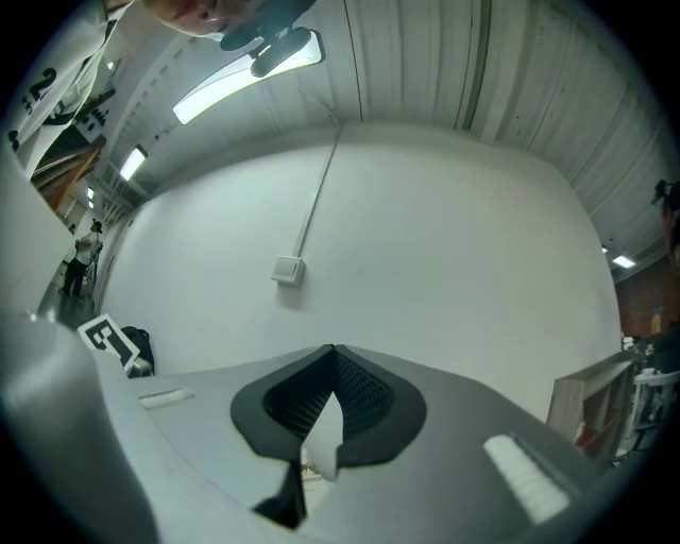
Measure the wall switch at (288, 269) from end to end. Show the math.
Real span ≈ 8.7 cm
Edge pixels: (284, 284), (292, 257)
Span in pixels = √((292 - 284)² + (284 - 257)²) = 28 px
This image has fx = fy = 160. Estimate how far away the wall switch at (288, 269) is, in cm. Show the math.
Distance from the camera = focal length · real span / span in pixels = 160 · 8.7 / 28 = 49.7 cm
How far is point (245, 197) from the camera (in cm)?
76.7
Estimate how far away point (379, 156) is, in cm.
71.0
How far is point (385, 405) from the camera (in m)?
0.057
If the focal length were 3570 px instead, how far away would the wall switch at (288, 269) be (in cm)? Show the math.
Distance from the camera = focal length · real span / span in pixels = 3570 · 8.7 / 28 = 1109.2 cm
